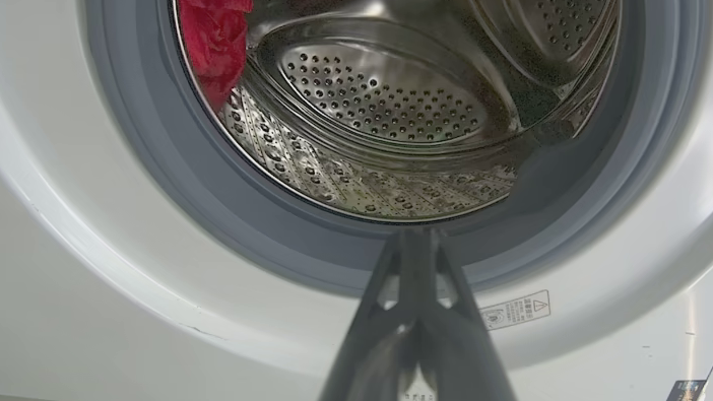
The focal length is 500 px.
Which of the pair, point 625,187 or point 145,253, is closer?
point 625,187

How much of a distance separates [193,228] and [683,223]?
342 mm

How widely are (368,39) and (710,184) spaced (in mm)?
502

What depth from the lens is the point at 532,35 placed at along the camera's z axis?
62.2cm

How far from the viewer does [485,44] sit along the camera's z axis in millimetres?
658

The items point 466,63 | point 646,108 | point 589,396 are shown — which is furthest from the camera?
point 466,63

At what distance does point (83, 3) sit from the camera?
0.997ft

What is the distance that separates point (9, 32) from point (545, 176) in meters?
0.35

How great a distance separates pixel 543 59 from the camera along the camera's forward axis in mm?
634

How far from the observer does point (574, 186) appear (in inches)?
12.58

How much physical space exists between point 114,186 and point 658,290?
1.271ft

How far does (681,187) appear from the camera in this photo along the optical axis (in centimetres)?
29.2

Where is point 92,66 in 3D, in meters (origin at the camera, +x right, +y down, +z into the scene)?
(-0.158, -0.081, 0.324)

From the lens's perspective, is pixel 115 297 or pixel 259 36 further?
pixel 259 36

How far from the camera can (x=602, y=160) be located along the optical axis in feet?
0.97

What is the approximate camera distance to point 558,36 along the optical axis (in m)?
0.61

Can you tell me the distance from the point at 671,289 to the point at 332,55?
1.785 ft

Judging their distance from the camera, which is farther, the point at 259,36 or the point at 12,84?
the point at 259,36

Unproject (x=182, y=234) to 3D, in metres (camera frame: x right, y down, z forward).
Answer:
(-0.126, 0.025, 0.384)

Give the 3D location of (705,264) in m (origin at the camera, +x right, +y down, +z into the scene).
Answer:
(0.230, 0.042, 0.299)

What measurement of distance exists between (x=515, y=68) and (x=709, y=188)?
412 mm

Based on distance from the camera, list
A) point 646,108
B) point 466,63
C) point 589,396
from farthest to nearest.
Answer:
1. point 466,63
2. point 589,396
3. point 646,108

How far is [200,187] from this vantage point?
0.36 meters
